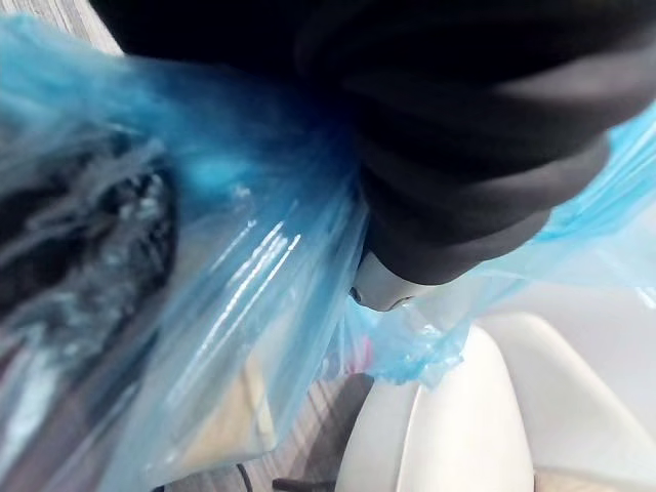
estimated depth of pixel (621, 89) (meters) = 0.04
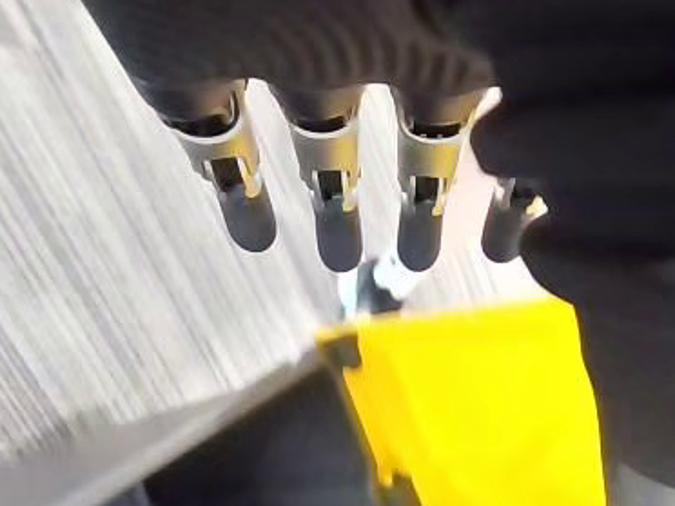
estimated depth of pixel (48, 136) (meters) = 0.70
